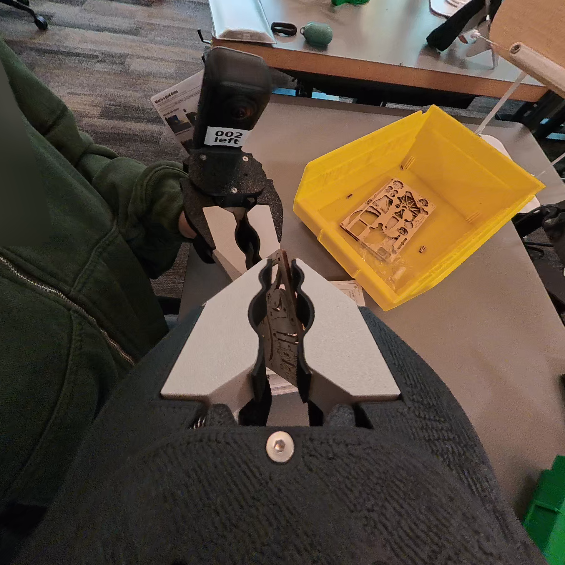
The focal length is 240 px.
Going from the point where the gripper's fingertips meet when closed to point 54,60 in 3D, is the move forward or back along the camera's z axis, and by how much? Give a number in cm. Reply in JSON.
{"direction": "forward", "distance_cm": 142.8}

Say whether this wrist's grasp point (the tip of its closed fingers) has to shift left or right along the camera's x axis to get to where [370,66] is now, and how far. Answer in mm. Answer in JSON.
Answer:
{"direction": "right", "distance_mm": 181}

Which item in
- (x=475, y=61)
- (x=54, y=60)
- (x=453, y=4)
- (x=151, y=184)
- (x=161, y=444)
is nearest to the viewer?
(x=161, y=444)

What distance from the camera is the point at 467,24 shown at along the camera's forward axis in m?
0.515

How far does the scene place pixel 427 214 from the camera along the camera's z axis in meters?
0.420

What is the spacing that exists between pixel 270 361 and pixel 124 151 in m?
1.641

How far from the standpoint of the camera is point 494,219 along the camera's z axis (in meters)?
0.358

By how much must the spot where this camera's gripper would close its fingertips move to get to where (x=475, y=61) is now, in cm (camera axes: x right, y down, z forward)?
(43.9, -48.8, 38.5)

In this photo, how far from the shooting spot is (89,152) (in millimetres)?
296

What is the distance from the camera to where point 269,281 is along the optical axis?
12.7 cm

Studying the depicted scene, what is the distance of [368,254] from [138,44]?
2.519 metres

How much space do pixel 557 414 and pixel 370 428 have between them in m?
0.447

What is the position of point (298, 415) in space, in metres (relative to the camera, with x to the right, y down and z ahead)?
(0.019, 0.157, 0.279)

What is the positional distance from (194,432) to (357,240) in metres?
0.372

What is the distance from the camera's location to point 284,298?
147 mm

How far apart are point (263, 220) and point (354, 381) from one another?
0.588 ft

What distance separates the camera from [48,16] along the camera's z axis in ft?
5.871

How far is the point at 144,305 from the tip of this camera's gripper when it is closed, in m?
0.221

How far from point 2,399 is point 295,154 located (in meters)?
0.489

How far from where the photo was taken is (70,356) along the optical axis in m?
0.176

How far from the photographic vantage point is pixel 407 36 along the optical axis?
0.554 metres

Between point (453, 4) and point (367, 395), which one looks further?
point (453, 4)

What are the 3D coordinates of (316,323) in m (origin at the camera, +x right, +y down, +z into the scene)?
(0.013, 0.015, 0.088)

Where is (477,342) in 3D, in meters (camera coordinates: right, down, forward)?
(0.281, 0.086, 0.342)

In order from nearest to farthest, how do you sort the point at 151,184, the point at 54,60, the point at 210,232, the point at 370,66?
the point at 210,232, the point at 151,184, the point at 370,66, the point at 54,60

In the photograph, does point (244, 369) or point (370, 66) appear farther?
point (370, 66)
